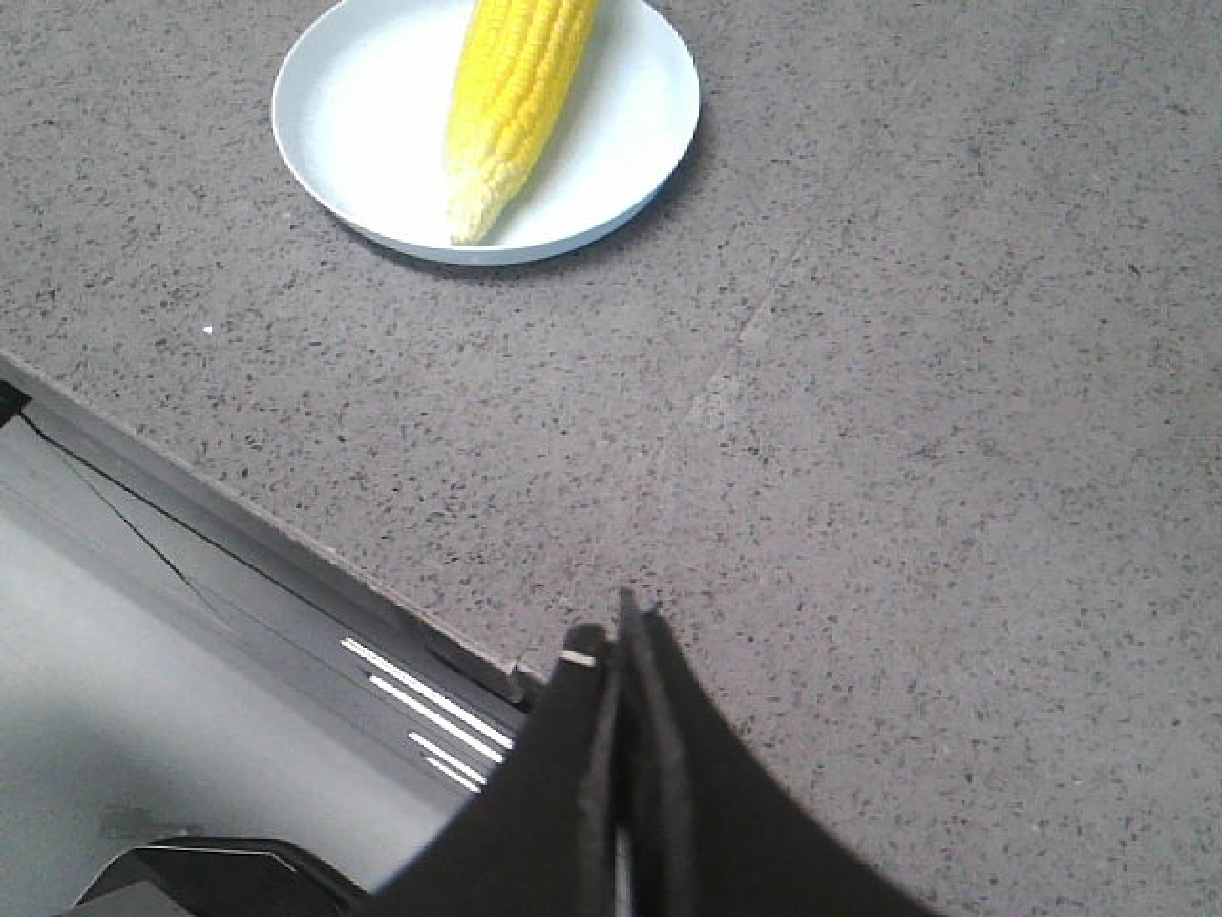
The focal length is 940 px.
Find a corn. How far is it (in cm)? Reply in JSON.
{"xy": [524, 46], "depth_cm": 38.3}
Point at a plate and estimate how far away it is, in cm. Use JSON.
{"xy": [367, 75], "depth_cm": 43.6}
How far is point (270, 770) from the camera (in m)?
1.01
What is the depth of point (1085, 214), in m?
0.40
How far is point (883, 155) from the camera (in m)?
0.42
